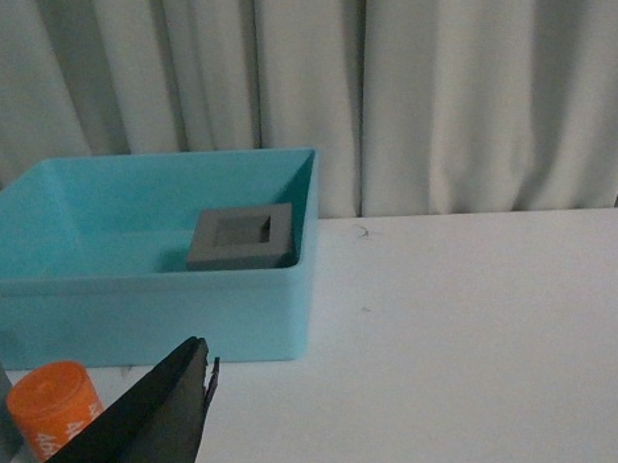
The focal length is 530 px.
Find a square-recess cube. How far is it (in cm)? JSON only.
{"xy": [237, 238], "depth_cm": 48.0}
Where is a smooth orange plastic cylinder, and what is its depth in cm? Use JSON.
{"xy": [54, 401], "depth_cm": 31.9}
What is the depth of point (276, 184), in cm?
61.2
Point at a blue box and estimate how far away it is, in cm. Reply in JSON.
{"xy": [25, 263], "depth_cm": 55.1}
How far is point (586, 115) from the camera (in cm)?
59.3
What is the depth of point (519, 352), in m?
0.458
